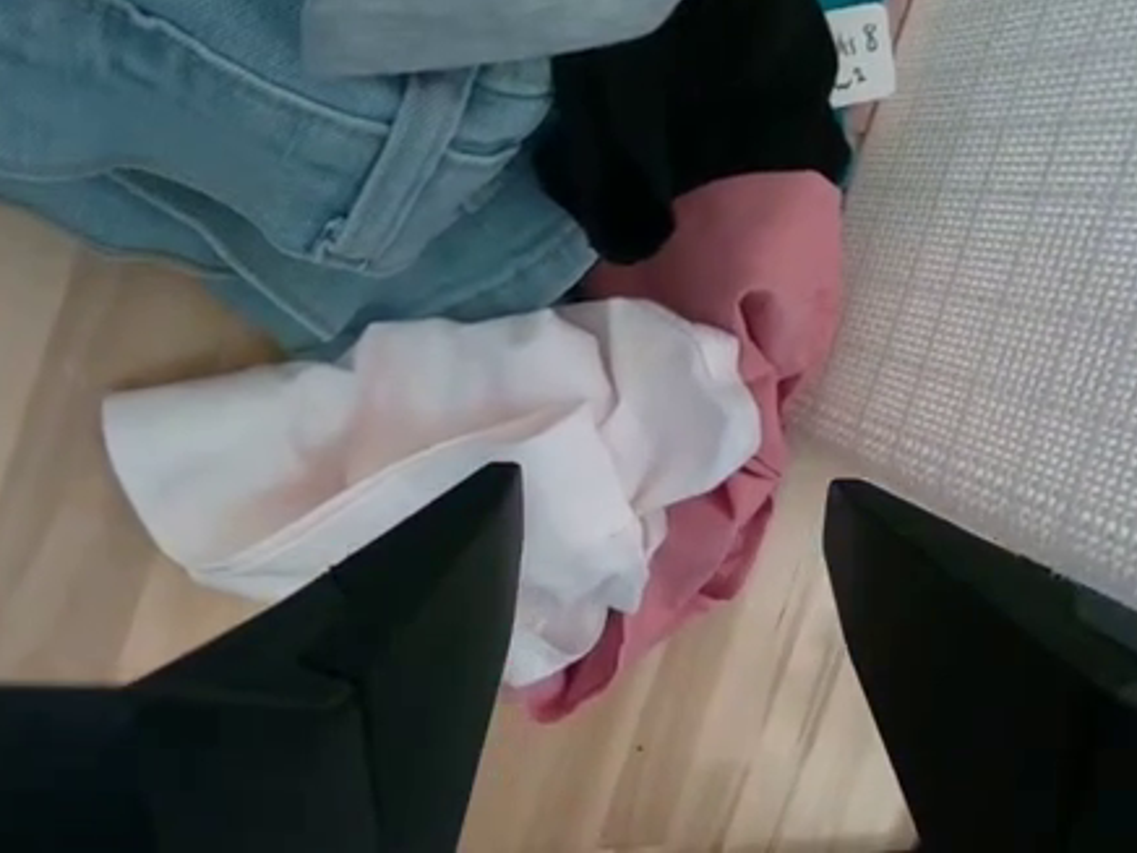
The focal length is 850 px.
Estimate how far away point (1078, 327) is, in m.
0.276
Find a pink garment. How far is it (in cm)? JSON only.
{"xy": [744, 269], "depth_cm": 26.3}
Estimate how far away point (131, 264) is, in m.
0.237
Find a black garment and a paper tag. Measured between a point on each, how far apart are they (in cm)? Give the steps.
Black garment: pixel (692, 105), depth: about 24.7 cm
Paper tag: pixel (867, 82), depth: about 32.3 cm
Gap in the image plane: about 8.3 cm
Depth gap = 32.3 - 24.7 = 7.6 cm
Straight-line distance = sqrt(gap in the image plane^2 + depth gap^2) = sqrt(8.3^2 + 7.6^2) = 11.3 cm
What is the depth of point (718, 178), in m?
0.280
